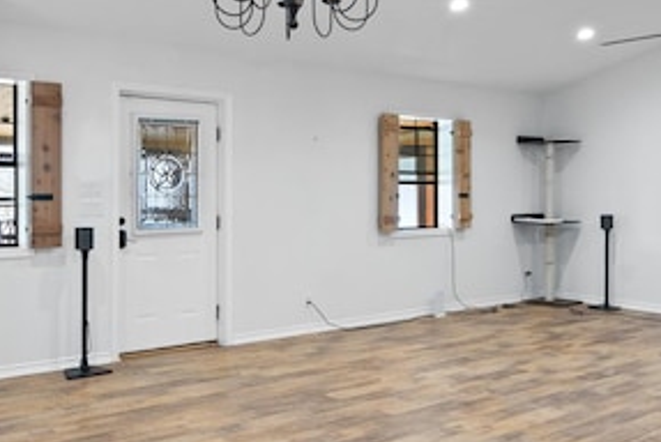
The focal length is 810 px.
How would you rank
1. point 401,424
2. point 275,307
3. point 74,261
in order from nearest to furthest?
point 401,424
point 74,261
point 275,307

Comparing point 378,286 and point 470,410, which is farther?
point 378,286

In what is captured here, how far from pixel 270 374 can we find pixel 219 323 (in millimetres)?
1195

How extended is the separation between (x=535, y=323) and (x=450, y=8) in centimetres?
327

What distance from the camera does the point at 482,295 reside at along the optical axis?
8947 millimetres

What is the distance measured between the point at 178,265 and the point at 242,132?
1.25m

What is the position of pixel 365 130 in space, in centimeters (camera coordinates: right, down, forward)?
(33, -88, 774)

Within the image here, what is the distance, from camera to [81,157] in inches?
234

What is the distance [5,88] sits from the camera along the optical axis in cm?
567

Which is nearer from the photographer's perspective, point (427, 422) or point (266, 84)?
point (427, 422)

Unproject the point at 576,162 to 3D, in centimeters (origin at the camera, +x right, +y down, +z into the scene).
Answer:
(284, -68, 927)

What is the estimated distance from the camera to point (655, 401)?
5078 mm

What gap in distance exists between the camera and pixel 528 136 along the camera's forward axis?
9.35 metres

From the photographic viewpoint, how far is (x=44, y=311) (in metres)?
5.85

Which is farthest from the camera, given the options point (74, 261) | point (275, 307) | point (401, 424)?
point (275, 307)

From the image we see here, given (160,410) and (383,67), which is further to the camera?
(383,67)

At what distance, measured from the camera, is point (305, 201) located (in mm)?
7331

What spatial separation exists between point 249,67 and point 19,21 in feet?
6.48

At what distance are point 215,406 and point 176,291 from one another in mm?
1821

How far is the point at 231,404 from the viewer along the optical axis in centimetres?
505

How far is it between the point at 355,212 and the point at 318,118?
3.25ft

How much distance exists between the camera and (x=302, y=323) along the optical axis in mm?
7361

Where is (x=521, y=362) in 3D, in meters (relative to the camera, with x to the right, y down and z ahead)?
(1.46, 1.07, 6.21)
